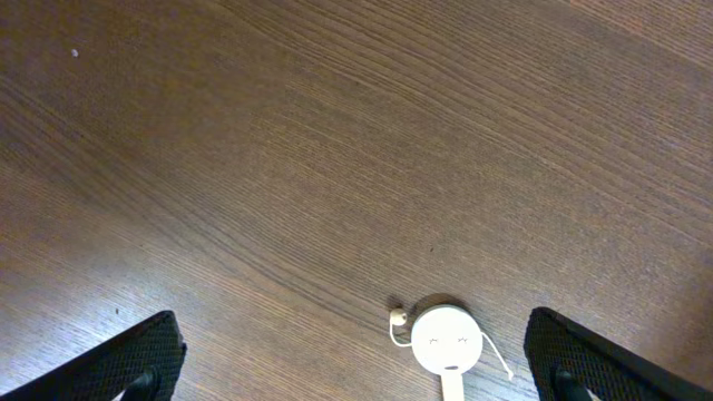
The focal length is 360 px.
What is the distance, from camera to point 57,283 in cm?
28.8

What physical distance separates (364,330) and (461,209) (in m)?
0.116

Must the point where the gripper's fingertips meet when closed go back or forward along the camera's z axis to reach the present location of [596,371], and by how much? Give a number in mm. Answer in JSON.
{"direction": "back", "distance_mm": 26}

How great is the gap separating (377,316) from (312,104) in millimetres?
165

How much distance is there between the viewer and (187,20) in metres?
0.265

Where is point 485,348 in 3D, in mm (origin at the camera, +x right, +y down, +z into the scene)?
(95, 109, 269)

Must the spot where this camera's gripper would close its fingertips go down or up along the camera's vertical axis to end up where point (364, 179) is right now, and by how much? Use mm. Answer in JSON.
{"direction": "up", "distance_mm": 50}

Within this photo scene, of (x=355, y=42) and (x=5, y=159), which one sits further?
(x=5, y=159)

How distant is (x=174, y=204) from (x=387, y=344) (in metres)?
0.194

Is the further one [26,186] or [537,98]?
[26,186]

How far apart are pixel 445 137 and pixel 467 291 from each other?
0.114 meters

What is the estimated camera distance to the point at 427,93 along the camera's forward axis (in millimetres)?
258

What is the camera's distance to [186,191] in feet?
0.901

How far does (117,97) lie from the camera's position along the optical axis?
272mm

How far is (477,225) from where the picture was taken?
0.262 m

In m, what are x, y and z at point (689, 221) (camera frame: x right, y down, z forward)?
(0.234, 0.014, 0.253)

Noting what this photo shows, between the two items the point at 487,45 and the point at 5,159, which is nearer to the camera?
the point at 487,45

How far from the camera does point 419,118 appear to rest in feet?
0.851

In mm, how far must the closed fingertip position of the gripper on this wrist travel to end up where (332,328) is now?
192

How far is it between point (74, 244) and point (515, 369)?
35.6 cm

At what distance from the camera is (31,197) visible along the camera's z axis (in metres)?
0.283

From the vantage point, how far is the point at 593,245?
0.259 m

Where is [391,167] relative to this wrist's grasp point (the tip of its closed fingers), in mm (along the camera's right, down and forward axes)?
(25, -58, 168)

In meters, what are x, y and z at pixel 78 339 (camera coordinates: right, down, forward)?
(-0.228, 0.112, 0.292)

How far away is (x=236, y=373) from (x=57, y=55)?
0.282 metres
